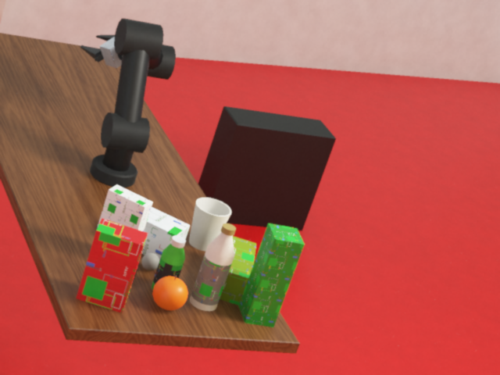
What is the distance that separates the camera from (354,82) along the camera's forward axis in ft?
22.407

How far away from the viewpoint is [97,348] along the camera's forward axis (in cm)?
401.4

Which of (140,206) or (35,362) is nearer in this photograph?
(140,206)

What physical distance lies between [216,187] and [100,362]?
1111mm

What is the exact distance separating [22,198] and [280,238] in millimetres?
659

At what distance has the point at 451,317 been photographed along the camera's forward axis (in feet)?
16.034

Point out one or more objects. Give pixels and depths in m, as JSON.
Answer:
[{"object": "cup", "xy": [208, 222], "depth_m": 3.255}, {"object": "ball", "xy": [150, 262], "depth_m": 3.107}]

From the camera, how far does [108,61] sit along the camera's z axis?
3.715 meters

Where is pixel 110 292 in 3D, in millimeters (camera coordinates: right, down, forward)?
(-289, 218, 2914)

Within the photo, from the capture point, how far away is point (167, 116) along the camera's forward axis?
5721mm

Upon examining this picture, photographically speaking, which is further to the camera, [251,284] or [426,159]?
[426,159]

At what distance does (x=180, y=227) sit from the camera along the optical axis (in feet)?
10.447

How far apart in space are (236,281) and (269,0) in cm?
355.3

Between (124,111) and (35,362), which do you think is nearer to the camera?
(124,111)

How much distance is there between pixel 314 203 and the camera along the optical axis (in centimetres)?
539.4

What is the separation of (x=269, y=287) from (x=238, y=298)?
11.3 cm

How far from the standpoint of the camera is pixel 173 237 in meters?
3.026

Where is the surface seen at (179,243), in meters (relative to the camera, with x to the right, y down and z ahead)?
(-0.152, 0.120, 3.012)
